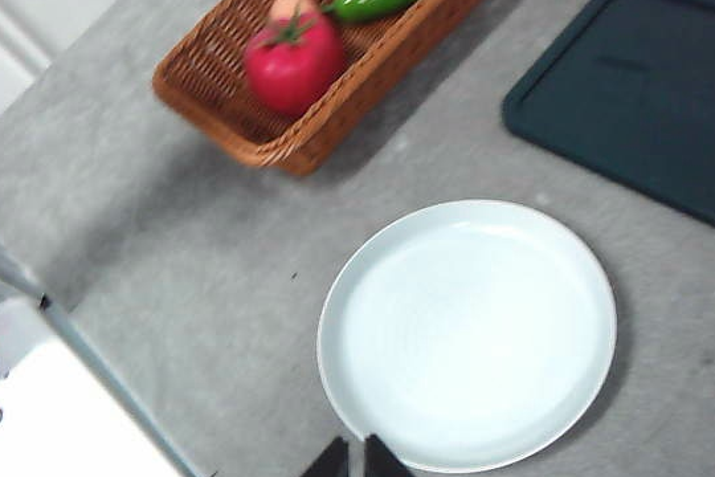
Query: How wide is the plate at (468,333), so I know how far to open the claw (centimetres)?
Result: 18.5 centimetres
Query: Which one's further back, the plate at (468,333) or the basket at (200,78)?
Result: the basket
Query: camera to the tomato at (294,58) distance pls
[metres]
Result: 0.473 metres
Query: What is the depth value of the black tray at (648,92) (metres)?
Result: 0.413 metres
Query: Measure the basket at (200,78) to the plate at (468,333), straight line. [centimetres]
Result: 34.5 centimetres
